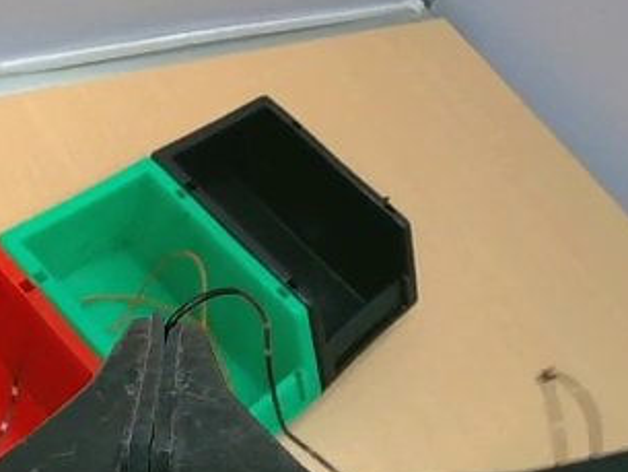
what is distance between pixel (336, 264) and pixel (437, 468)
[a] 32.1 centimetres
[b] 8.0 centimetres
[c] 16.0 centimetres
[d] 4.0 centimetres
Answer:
[c]
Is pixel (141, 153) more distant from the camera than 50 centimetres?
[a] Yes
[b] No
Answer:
[a]
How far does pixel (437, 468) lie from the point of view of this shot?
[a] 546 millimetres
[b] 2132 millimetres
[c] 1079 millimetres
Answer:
[a]
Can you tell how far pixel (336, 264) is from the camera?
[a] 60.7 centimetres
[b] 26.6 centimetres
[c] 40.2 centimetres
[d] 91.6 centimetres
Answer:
[a]
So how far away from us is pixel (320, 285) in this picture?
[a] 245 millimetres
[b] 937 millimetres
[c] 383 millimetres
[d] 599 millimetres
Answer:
[d]
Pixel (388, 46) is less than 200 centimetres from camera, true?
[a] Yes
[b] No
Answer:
[a]
